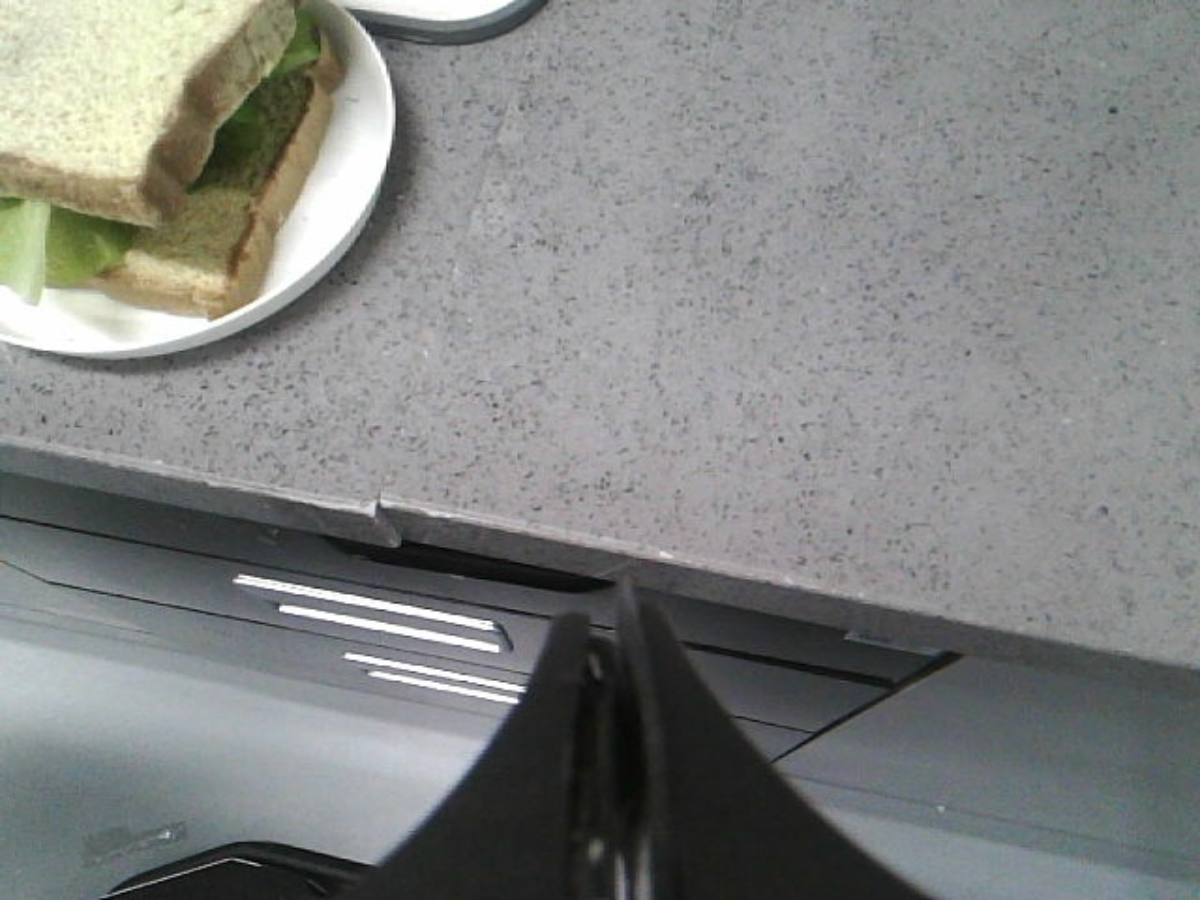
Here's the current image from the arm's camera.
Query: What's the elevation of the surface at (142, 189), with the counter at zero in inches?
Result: It's 2.8 inches up.
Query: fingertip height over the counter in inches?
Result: I'd estimate 6.5 inches.
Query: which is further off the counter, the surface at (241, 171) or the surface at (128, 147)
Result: It's the surface at (128, 147).
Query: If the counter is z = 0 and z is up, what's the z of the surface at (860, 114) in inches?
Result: Its height is 0.0 inches.
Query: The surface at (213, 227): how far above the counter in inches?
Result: It's 0.9 inches up.
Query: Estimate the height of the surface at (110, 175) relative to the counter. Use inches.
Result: It's 2.9 inches up.
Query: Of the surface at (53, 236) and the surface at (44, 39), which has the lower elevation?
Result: It's the surface at (53, 236).
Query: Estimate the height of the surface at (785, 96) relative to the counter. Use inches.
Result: It's 0.0 inches up.
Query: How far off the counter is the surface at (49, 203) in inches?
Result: Its height is 2.1 inches.
